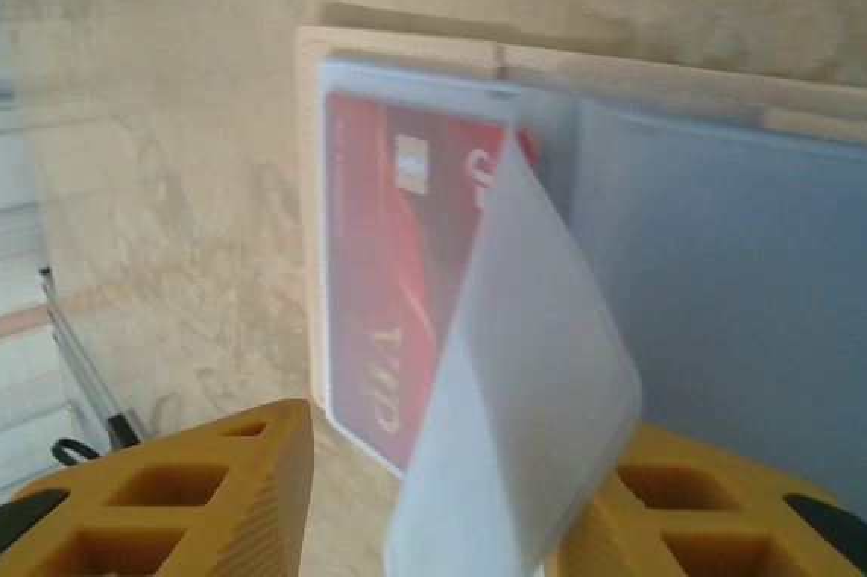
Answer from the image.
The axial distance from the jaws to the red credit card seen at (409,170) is 4.2 centimeters.
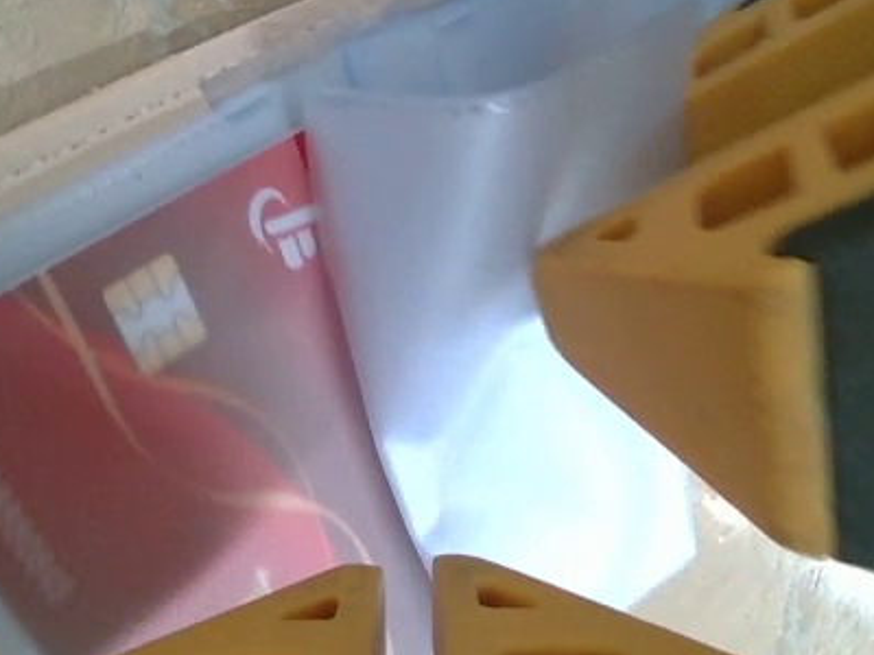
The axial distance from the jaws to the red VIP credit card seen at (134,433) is 1.1 centimeters.
